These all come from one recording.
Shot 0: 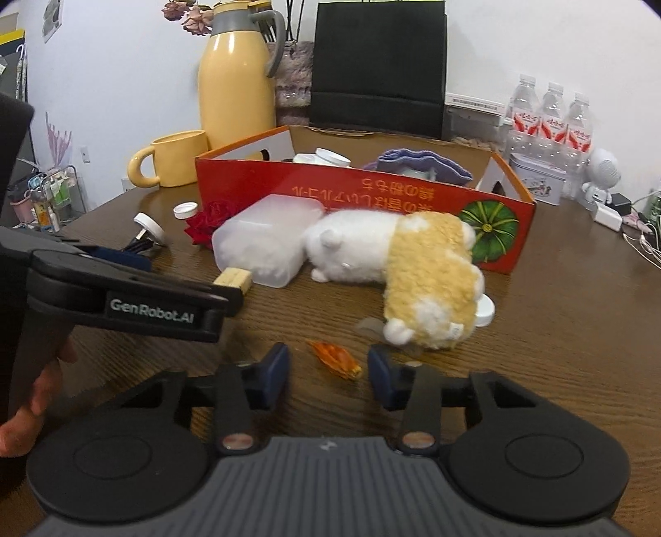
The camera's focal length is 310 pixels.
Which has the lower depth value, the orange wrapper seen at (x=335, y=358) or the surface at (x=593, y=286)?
Looks like the orange wrapper seen at (x=335, y=358).
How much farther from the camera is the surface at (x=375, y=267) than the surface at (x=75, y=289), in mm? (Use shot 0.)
I'd say 124 millimetres.
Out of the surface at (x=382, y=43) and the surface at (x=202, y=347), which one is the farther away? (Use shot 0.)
The more distant is the surface at (x=382, y=43).
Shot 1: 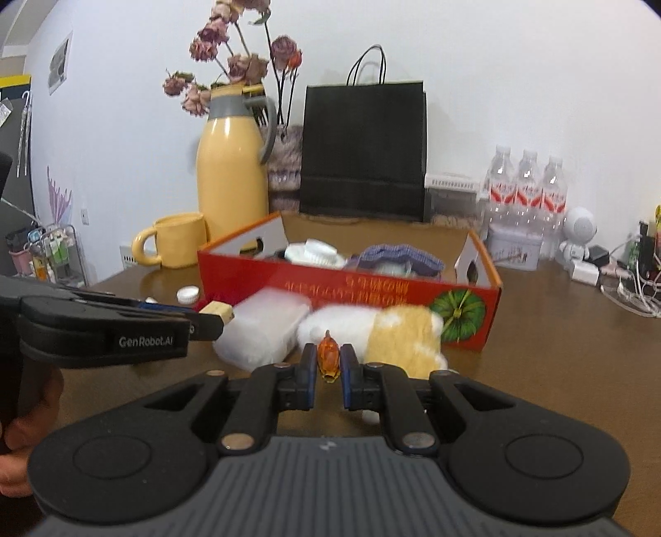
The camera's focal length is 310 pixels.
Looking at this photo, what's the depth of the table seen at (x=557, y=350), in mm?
The depth is 264 millimetres.
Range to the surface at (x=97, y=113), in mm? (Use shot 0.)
I'd say 929 millimetres.
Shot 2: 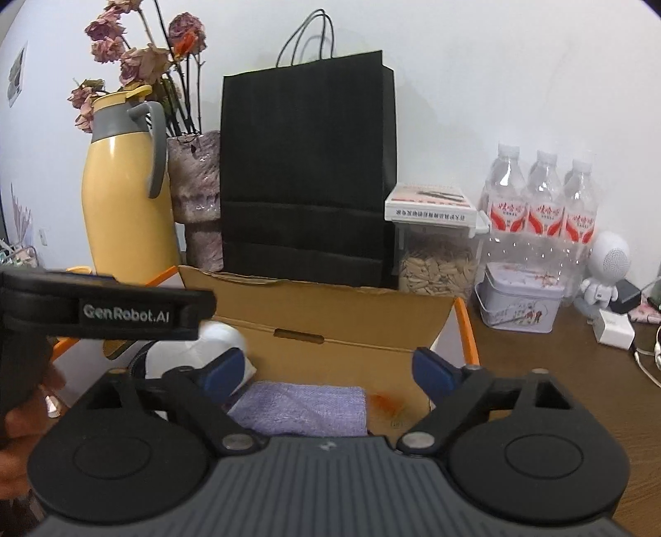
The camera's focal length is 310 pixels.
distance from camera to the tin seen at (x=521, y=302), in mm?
Around 321 millimetres.
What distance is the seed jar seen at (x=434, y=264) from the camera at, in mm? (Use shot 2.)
It's 361 millimetres away.
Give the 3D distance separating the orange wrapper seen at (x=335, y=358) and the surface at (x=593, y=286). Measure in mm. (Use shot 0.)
About 282 millimetres, straight-line.
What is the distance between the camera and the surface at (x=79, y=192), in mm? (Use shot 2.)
Estimated at 754 millimetres.
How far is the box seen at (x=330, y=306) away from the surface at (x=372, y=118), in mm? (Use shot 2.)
218 millimetres or so.
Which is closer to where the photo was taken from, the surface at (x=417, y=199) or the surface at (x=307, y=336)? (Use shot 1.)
That's the surface at (x=307, y=336).
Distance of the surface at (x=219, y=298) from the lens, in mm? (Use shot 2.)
It's 353 millimetres away.
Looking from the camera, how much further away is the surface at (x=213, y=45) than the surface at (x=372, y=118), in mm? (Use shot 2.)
120 millimetres behind.
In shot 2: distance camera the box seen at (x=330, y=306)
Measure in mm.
It's 312 millimetres away.
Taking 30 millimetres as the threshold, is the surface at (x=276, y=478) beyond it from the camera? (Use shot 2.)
Yep.
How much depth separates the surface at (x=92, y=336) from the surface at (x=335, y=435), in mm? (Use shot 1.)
Depth difference is 110 millimetres.
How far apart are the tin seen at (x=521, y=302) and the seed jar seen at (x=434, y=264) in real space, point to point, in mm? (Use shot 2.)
That's roughly 120 millimetres.
